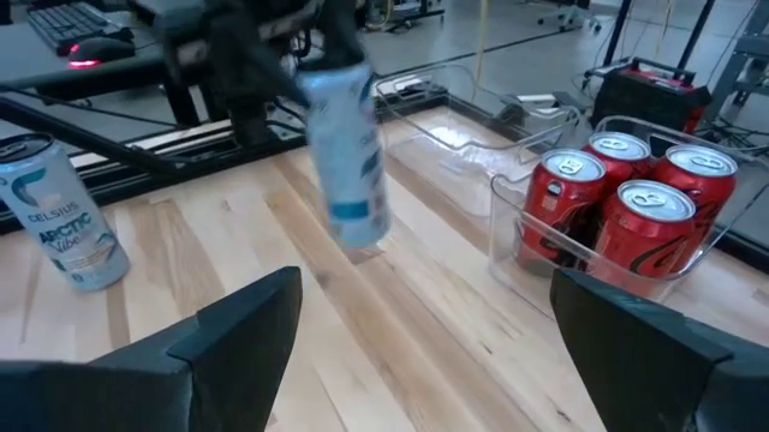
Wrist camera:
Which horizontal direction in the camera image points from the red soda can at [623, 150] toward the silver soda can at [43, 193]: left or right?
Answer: left
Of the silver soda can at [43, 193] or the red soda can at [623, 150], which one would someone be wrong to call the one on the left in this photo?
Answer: the red soda can
